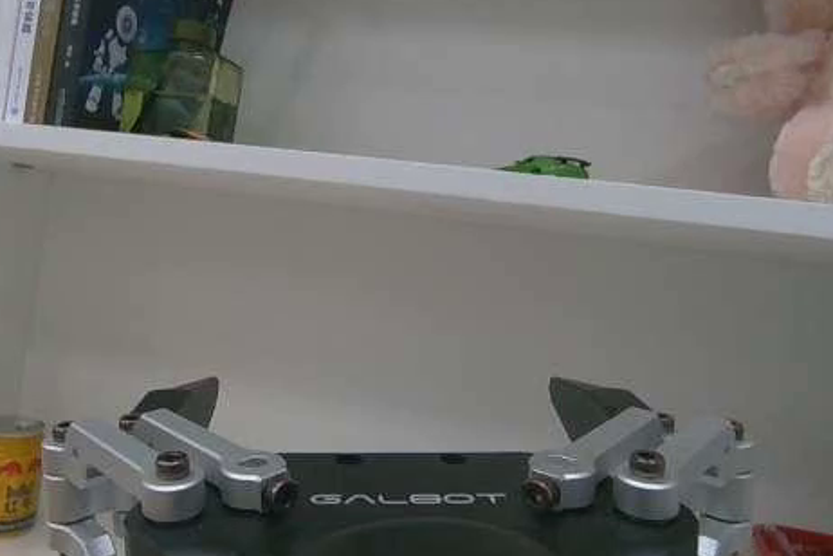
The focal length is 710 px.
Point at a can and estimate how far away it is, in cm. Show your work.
Pixel: (11, 443)
Edges: (2, 533), (17, 417)
Apparent span = √((17 - 2)² + (533 - 417)²) = 117 px
Actual span ≈ 9.7 cm
Depth = focal length · actual span / apparent span = 710 · 9.7 / 117 = 58.9 cm
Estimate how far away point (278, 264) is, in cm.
70.0
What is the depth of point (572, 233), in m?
0.604
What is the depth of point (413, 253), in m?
0.666
